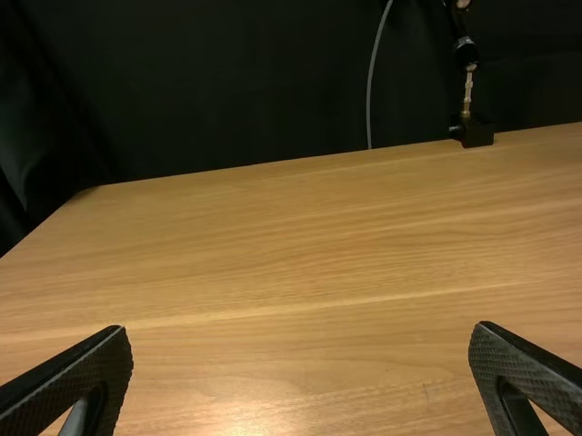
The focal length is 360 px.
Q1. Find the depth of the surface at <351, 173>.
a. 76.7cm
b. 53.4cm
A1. b.

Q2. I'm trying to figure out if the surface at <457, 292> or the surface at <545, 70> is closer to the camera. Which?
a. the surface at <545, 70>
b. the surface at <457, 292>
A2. b.

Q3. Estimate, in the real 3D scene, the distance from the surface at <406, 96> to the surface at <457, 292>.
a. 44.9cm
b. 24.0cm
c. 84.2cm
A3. a.

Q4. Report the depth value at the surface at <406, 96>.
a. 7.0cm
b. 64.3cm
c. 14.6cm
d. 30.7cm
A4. b.

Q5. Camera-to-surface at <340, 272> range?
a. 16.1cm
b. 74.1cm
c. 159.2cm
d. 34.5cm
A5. d.

